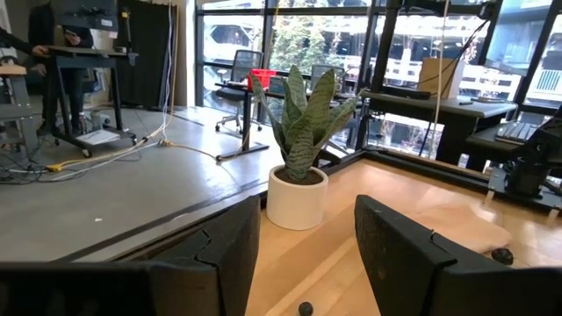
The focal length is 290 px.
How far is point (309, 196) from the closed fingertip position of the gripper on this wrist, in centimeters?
32.4

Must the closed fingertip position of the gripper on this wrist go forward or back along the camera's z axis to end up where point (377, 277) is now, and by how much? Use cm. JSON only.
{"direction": "back", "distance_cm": 2.2}

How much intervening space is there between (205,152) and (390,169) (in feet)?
8.65

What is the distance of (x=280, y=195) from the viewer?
0.44 meters

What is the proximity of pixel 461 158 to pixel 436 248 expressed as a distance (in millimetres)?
1076

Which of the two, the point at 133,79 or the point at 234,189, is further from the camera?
the point at 133,79

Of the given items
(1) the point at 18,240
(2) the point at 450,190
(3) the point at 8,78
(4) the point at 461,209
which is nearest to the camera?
(4) the point at 461,209

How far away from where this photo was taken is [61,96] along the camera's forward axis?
2.69 meters

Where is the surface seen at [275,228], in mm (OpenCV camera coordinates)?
(-13, 107, 450)

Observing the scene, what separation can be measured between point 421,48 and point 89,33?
3330mm

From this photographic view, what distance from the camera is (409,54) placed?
3.05 meters

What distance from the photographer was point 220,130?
4.01 meters

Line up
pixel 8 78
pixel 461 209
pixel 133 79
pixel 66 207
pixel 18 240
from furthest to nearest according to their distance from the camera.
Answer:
pixel 133 79
pixel 8 78
pixel 66 207
pixel 18 240
pixel 461 209

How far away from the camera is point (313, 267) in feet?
1.23

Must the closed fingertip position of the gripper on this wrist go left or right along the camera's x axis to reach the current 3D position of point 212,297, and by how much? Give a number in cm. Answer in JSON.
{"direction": "left", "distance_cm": 2.4}

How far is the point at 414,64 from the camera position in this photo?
10.000 ft

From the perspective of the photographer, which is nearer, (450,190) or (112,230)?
(450,190)

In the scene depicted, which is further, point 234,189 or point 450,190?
point 234,189

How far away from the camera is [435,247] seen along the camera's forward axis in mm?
65

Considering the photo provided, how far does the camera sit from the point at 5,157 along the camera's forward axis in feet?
8.07

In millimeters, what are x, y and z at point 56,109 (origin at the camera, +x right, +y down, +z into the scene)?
(-2351, -533, 2908)

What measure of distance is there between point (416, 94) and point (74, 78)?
10.444ft

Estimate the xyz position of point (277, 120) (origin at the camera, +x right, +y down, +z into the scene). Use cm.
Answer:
(-0.9, -6.5, 45.9)

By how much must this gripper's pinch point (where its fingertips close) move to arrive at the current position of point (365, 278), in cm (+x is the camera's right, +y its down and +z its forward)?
(9.5, 13.2, 25.2)

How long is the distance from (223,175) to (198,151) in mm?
698

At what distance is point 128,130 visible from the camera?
3563mm

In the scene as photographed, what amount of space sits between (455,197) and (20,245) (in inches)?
79.37
